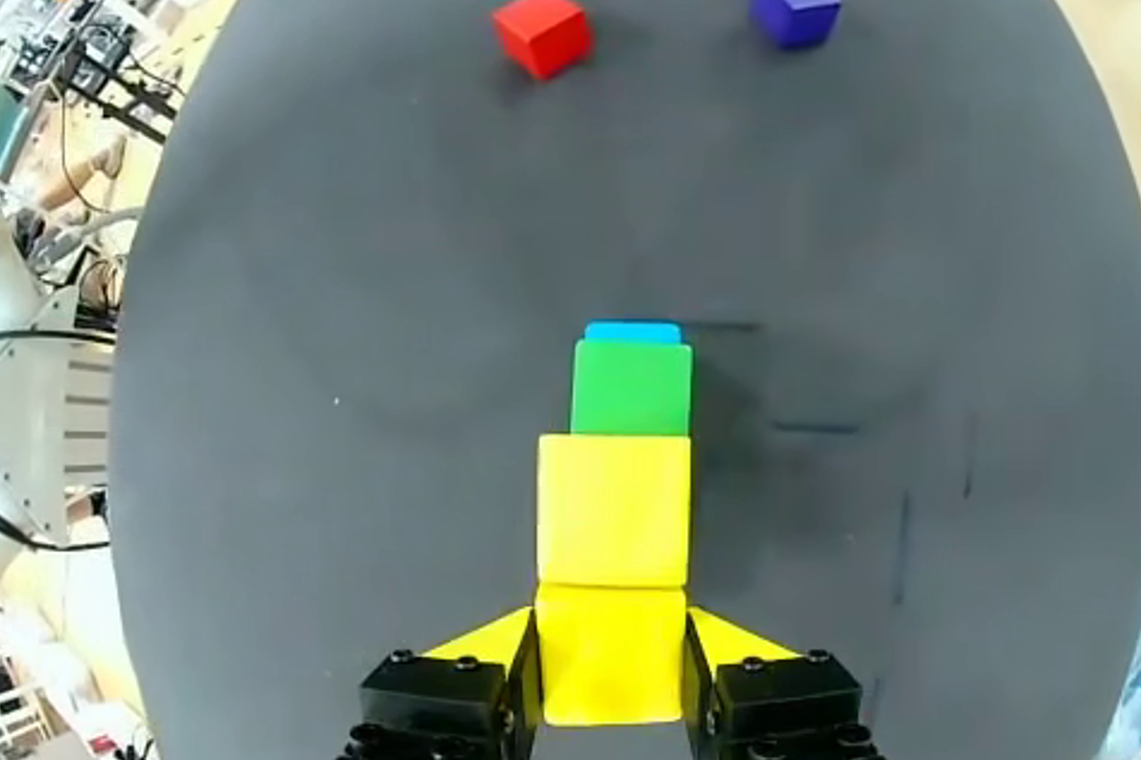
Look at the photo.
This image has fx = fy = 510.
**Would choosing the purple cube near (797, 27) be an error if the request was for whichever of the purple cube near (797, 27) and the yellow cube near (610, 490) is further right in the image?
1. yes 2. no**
2

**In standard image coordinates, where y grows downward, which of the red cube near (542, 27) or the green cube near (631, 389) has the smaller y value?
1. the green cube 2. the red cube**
2

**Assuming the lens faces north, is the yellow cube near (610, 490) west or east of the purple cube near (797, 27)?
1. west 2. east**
1

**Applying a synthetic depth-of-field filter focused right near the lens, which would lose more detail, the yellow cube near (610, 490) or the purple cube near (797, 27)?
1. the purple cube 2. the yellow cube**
1

